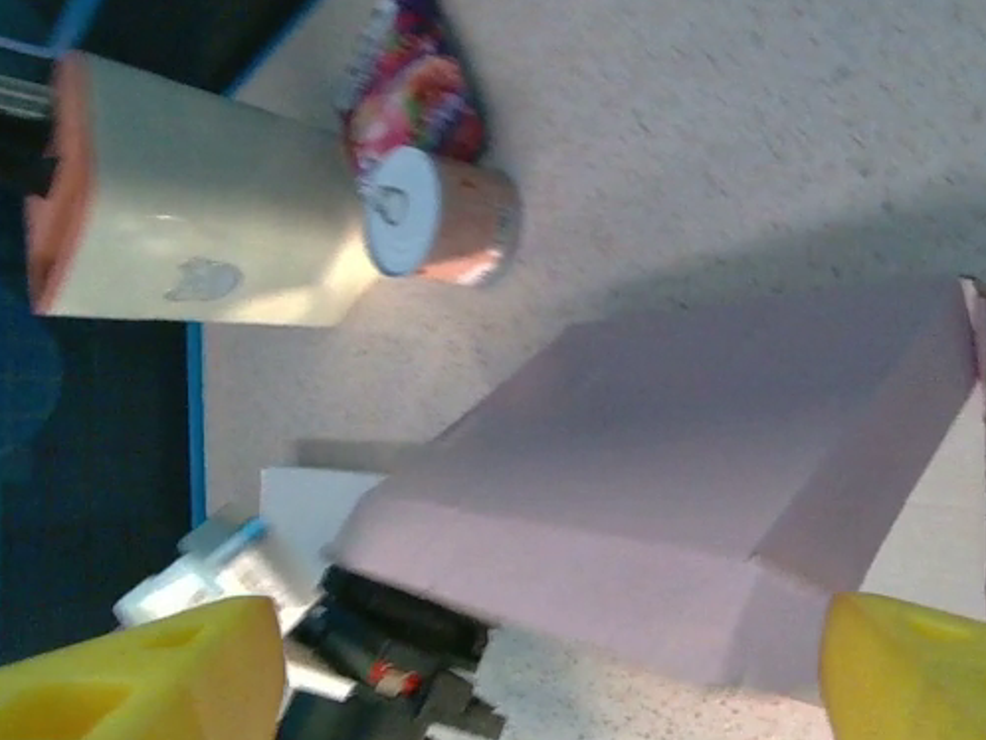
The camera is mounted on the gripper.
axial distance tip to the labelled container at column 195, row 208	37.8cm
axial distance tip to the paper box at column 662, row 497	9.6cm
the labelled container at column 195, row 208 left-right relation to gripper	left
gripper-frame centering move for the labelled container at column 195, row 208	20.8cm left / 5.7cm down
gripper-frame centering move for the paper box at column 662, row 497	3.0cm right / 5.3cm down
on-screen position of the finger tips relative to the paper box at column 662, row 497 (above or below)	below
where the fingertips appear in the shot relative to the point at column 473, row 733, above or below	above
